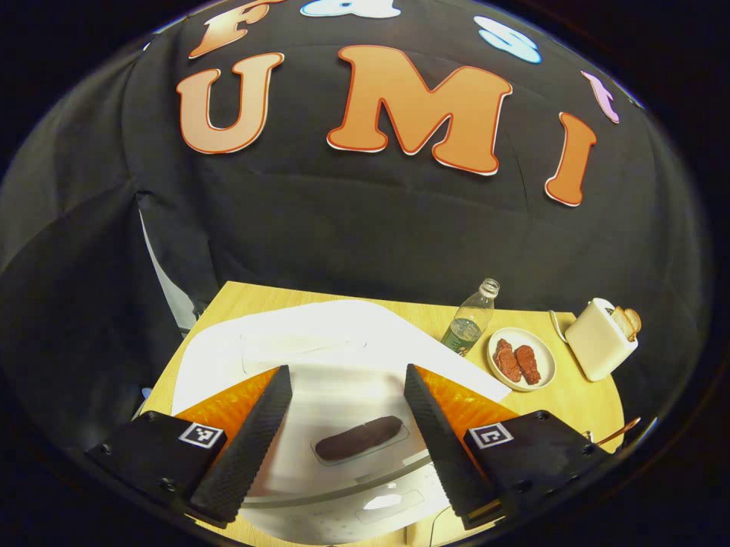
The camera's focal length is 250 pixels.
Of the point at column 280, row 382 and the point at column 219, row 200, nearest the camera position is the point at column 280, row 382.
The picture puts the point at column 297, row 183 at a depth of 0.456 metres.
The range from the camera to the point at column 394, row 190 is 0.456 metres.
The segment joining the point at column 297, row 183 and the point at column 519, row 239 has a length of 0.537 metres.
From the camera, the point at column 320, row 282 is more distant than the point at column 258, row 435 by 0.545 metres.
